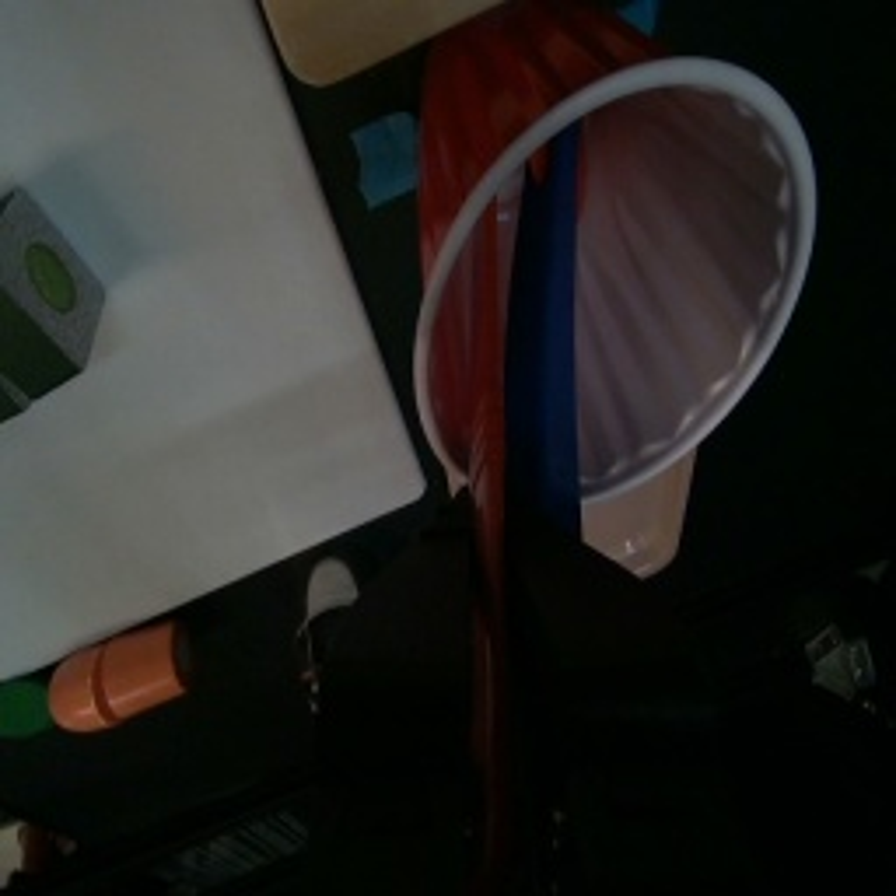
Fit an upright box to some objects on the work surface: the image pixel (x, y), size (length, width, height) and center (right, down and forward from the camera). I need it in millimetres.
1. green round object: [47, 271], [18, 3, 26], [-143, -49, 199] mm

